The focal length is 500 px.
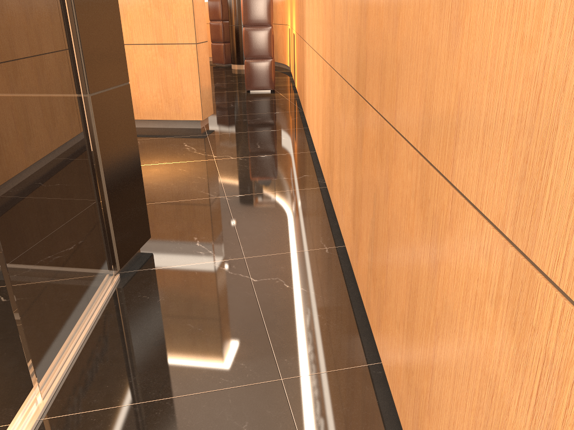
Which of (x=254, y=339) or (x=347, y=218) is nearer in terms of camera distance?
(x=254, y=339)

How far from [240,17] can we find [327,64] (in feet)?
27.4

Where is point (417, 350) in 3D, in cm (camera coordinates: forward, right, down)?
(129, 34, 35)

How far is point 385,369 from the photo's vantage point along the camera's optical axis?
5.58 feet

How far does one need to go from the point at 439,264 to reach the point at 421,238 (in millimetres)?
138

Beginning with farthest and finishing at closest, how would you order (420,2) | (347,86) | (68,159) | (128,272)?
(128,272), (347,86), (68,159), (420,2)

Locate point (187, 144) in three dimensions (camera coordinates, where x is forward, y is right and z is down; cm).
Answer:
(509, -102, -73)

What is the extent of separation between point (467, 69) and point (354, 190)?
1.36 m

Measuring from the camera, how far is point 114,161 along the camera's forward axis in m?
2.42

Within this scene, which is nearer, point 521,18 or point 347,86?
point 521,18

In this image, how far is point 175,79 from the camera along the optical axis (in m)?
5.52

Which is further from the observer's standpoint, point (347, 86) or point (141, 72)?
point (141, 72)

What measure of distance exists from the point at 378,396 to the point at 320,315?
535 millimetres

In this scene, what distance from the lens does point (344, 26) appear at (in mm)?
2423

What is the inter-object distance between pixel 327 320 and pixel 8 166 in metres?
1.37

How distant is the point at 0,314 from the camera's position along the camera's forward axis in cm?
228

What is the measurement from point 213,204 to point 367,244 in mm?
1751

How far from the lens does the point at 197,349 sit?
6.61 feet

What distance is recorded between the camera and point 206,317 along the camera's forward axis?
7.28 feet

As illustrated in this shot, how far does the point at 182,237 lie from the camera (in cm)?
300

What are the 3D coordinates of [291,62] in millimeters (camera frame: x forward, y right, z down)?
(9335, 89, -2868)

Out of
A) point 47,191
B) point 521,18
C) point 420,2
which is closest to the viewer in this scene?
point 521,18

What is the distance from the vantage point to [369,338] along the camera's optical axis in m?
2.06
